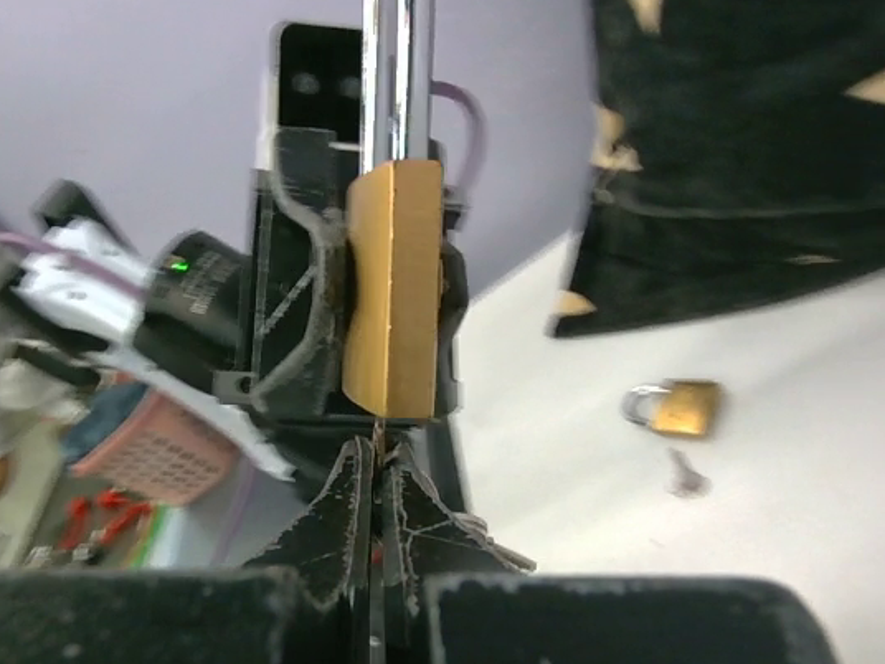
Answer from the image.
(1) Which is the far one, the pink basket or the brass padlock? Answer in a sentence.
Solution: Of the pink basket and the brass padlock, the one with the larger depth is the pink basket.
(2) How far does the brass padlock extend at its longest? Answer in a sentence.
Solution: From one end to the other, the brass padlock is roughly 7.9 cm.
